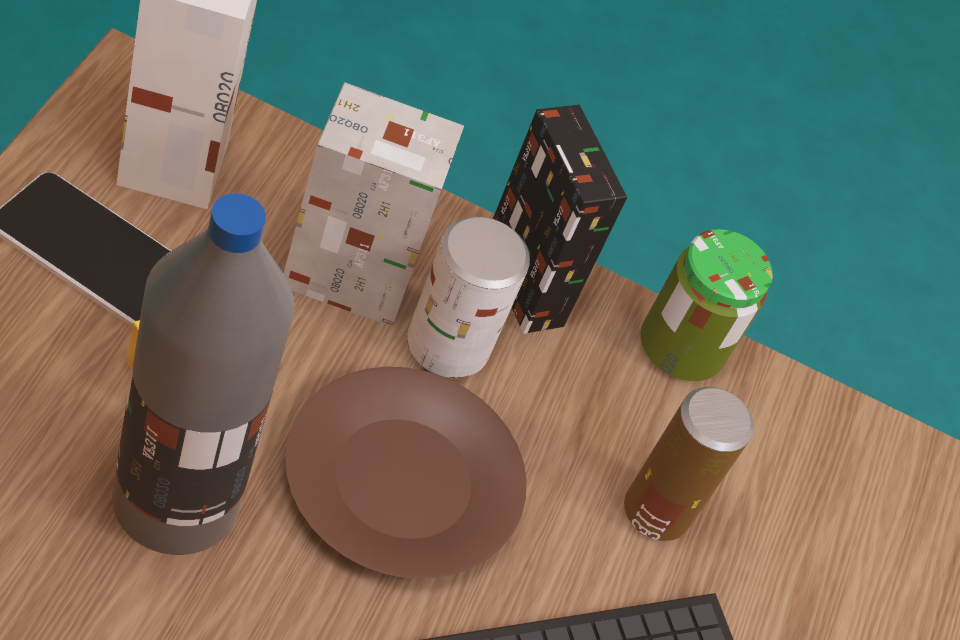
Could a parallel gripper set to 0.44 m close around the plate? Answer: yep
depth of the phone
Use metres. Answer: 1.28
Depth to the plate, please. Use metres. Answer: 1.24
